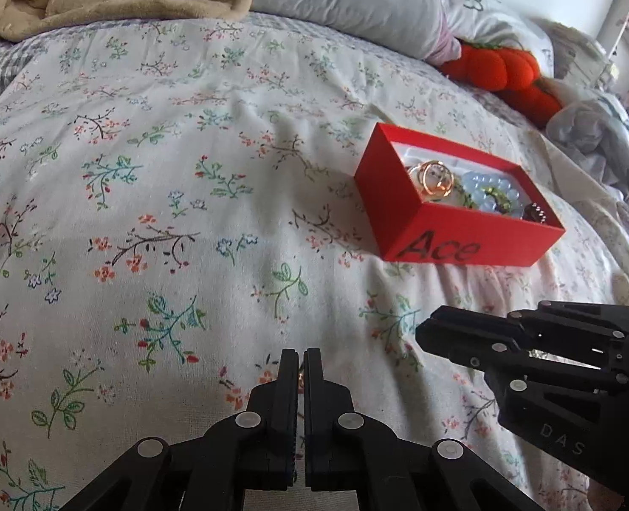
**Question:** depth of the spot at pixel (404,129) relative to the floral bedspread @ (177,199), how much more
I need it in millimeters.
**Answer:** The spot at pixel (404,129) sits 47 mm further back.

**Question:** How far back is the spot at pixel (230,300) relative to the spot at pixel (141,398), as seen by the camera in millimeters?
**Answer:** Just about 45 mm.

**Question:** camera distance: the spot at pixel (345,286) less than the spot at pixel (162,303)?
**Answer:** no

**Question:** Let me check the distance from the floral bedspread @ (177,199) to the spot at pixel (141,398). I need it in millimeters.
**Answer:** Approximately 123 mm.

